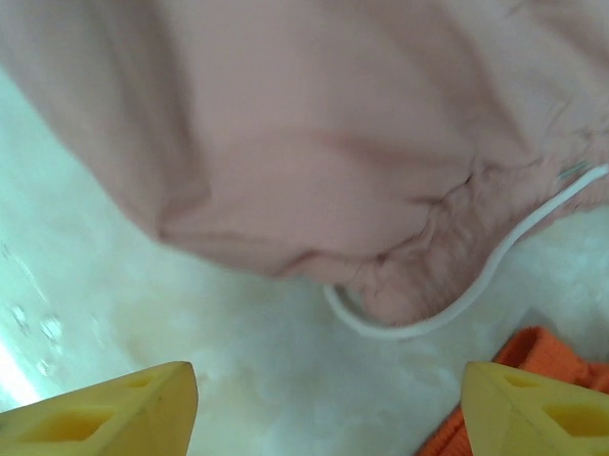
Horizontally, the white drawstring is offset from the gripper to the right.
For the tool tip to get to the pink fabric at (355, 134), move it one inch to the right, one inch up and five inches forward.
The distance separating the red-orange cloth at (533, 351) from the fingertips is six inches.
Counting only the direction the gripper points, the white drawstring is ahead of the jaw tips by three inches.
